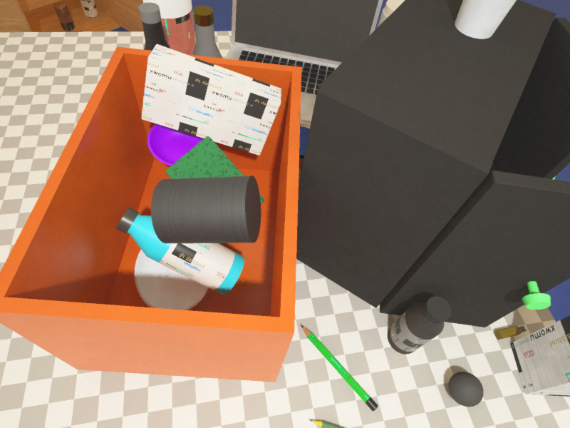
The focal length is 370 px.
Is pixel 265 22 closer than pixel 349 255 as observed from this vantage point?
No

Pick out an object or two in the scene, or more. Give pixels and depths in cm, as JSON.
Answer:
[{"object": "pencil", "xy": [340, 369], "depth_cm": 51.0}, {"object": "plug", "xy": [509, 332], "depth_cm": 56.2}, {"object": "mug", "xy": [206, 210], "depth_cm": 38.2}, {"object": "ball", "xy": [465, 389], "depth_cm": 48.3}]

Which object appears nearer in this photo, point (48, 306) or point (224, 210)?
point (48, 306)

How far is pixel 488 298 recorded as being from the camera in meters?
0.490

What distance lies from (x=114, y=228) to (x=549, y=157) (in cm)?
60.4

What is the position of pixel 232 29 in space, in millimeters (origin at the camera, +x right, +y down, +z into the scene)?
(-124, -435, 884)

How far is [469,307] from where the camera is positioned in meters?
0.520

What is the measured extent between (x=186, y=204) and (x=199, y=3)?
7.996ft

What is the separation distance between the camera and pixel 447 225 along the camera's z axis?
0.387 m

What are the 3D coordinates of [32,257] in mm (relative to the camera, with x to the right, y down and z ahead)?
(-236, 40, 350)

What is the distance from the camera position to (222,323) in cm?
32.1

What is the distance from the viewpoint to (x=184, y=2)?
68.6 centimetres

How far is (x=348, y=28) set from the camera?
84.5 centimetres

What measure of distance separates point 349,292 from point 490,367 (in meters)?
0.224

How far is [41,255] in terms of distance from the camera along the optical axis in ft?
1.198

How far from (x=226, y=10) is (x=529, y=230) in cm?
247.1

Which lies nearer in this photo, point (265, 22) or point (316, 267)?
point (316, 267)

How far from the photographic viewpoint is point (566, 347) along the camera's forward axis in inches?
18.24
